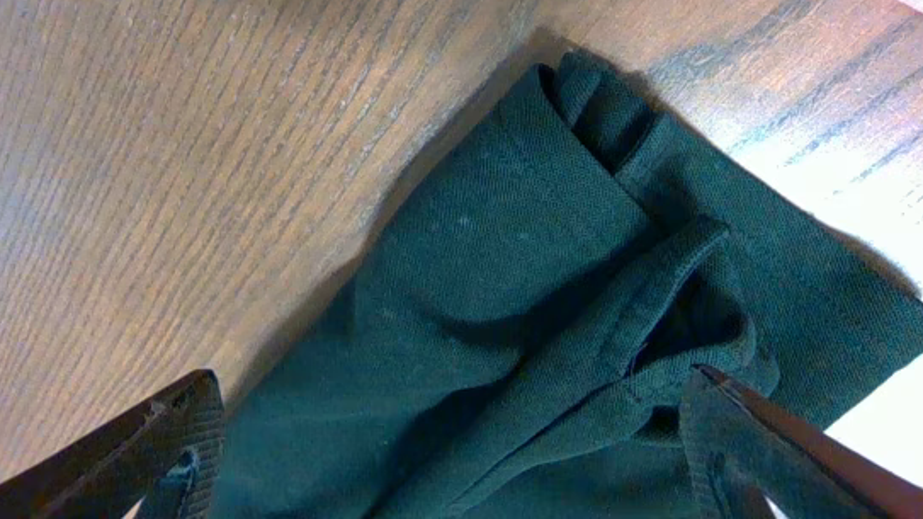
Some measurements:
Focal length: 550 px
Question: Which way is the fabric at (590, 262), left or right of the gripper jaws?
Answer: Right

Question: Find the depth of the fabric at (590, 262). Give it in centimeters.
Answer: 15.7 cm

